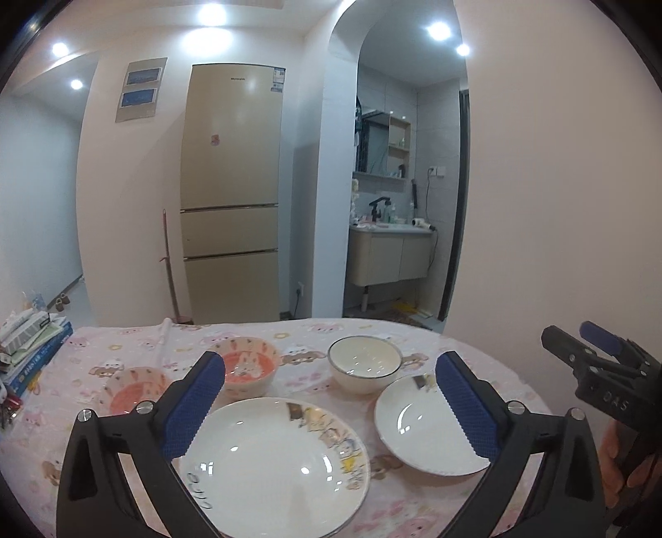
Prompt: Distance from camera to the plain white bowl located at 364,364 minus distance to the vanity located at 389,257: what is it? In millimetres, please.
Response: -1433 mm

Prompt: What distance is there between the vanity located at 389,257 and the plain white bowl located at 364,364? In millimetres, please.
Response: 1514 mm

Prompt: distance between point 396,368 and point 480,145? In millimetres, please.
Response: 607 mm

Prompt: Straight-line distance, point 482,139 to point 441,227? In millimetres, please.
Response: 1658 mm

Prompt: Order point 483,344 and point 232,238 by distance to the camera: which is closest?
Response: point 483,344

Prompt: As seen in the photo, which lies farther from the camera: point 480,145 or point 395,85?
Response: point 395,85

